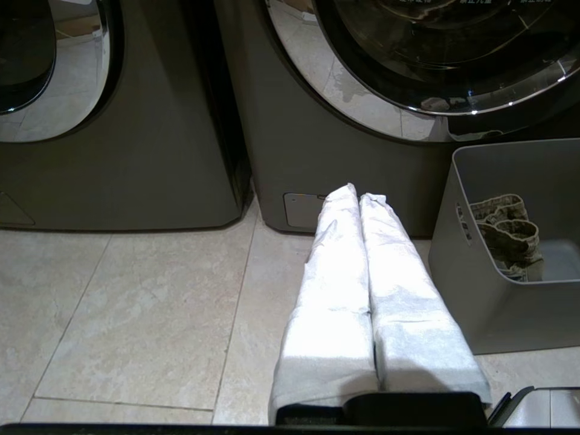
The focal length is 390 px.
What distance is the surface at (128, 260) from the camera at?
87.5 cm
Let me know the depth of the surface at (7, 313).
82.4 cm
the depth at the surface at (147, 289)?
82.5 cm
